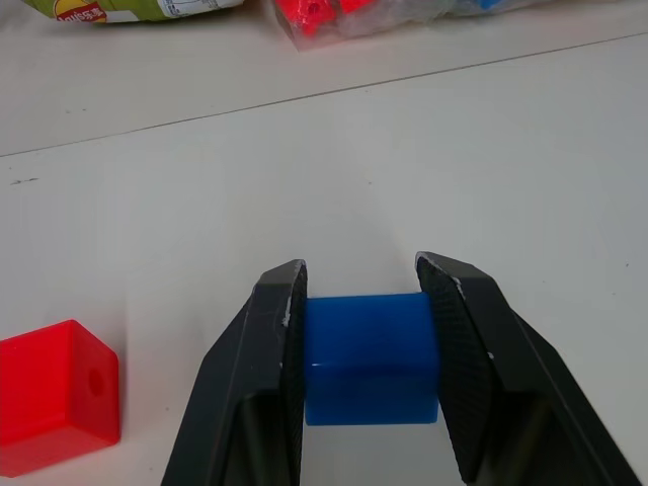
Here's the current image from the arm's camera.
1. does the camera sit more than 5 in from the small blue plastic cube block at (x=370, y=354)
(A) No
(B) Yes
(A) No
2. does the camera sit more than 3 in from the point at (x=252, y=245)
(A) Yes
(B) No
(A) Yes
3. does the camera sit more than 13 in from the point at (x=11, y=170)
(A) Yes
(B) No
(B) No
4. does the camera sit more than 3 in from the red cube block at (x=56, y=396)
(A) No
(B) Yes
(B) Yes
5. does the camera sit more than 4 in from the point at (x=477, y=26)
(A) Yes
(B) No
(A) Yes
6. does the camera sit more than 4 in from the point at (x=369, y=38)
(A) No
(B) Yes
(B) Yes
